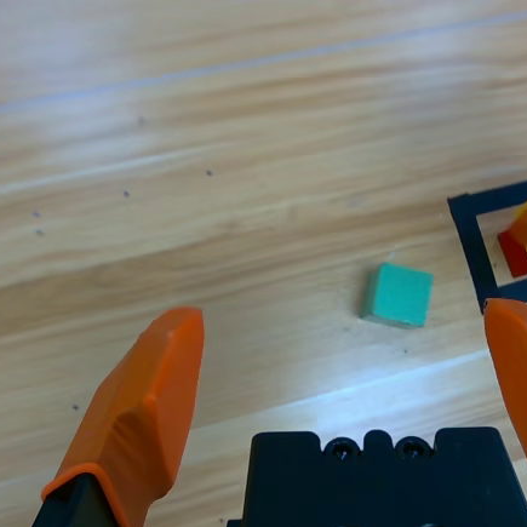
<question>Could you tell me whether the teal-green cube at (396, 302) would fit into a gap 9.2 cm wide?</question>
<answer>Yep</answer>
